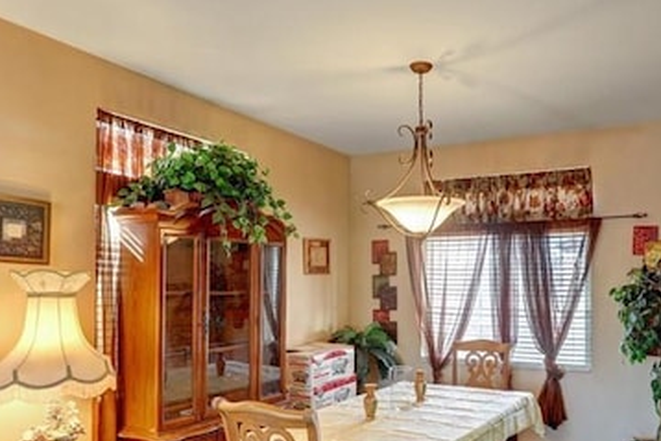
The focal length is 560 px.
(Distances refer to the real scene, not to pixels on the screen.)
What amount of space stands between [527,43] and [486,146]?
190 centimetres

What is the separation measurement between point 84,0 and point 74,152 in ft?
2.64

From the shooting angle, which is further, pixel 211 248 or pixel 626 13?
pixel 211 248

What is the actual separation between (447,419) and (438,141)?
101 inches

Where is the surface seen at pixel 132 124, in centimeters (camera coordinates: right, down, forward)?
(-110, -53, 345)

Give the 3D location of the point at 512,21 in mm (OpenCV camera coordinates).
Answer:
(828, -892, 2517)

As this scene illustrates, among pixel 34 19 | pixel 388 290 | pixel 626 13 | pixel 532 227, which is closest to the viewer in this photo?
pixel 626 13

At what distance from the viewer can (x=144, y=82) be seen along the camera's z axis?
353cm

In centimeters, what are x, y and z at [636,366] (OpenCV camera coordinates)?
(225, 107, 376)

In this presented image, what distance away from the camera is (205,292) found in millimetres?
3218

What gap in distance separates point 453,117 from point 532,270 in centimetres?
133

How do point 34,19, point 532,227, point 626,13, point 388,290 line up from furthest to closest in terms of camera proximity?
point 388,290
point 532,227
point 34,19
point 626,13

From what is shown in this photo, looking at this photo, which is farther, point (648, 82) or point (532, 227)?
point (532, 227)

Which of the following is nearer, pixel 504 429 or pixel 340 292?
pixel 504 429

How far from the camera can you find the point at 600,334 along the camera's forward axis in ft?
12.9

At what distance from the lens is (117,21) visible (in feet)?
9.26

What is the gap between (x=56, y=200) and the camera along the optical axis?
3.04m

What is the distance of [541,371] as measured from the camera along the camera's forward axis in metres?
4.13

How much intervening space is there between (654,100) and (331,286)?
289 centimetres

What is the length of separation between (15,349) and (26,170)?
87cm

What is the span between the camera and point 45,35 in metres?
3.05

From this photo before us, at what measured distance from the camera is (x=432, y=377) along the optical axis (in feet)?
15.0

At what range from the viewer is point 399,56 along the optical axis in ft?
9.85
